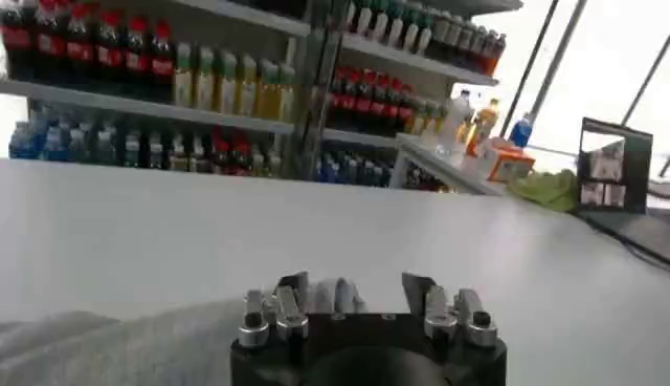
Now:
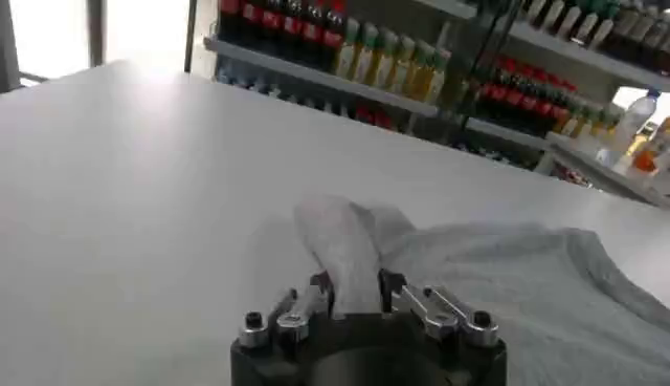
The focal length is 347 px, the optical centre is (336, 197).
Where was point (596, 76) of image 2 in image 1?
[430, 76]
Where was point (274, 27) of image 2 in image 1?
[86, 60]
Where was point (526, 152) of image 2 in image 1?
[384, 152]
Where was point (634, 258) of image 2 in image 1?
[436, 268]
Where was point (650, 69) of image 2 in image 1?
[469, 68]
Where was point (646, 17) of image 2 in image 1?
[454, 25]
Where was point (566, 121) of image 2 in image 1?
[414, 120]
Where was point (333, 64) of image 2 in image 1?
[170, 94]
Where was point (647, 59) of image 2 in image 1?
[463, 60]
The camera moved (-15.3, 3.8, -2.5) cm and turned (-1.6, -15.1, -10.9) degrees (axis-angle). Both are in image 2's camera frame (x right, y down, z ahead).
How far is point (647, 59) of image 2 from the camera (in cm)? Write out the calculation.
Match in image 1: (463, 60)
Lens distortion: small
Without the rotation = (463, 60) rotated by (1.6, 15.1, 10.9) degrees = (614, 66)
Parallax in x = 614 - 647 = -33 px
Pixels from centre = 614 - 336 = 278 px
Depth = (focal length * move right - pixels from centre * move ahead) / parallax = (347 * (-15.3) - 278 * (-2.5)) / (-33) = (-5309.1 - (-695)) / (-33) = -4614.1 / (-33) = 139.8 cm
